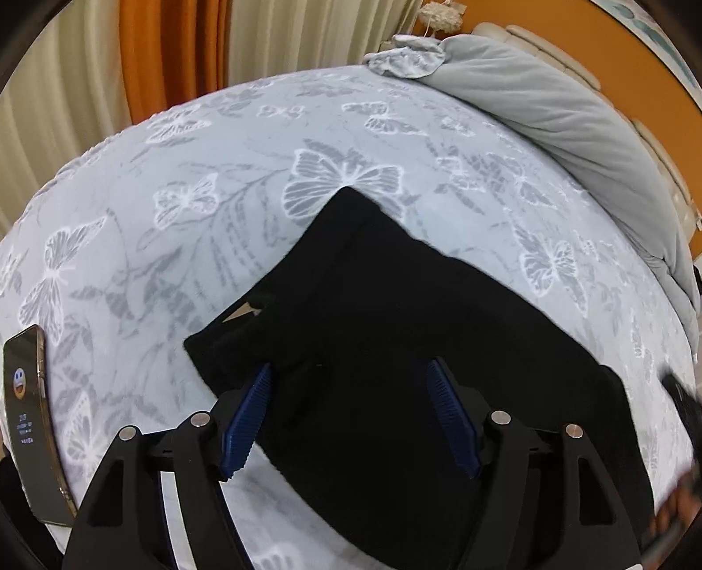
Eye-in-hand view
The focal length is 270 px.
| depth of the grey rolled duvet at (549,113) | 441 millimetres |
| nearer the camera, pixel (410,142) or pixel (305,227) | Pixel (305,227) |
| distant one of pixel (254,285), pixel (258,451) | Pixel (254,285) |
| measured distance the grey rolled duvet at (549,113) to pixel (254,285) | 751 millimetres |
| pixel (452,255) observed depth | 233 millimetres |
